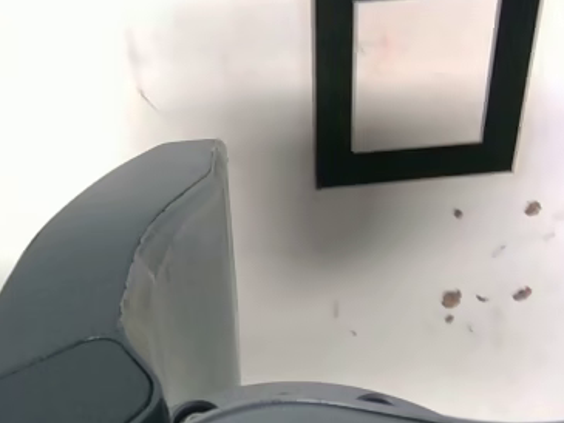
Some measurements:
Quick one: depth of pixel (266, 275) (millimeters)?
323

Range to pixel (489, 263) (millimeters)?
335

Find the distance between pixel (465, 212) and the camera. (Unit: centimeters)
31.6

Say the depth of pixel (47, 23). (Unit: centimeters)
24.4

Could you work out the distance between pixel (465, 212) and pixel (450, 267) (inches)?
1.4

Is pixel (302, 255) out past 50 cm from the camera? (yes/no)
no

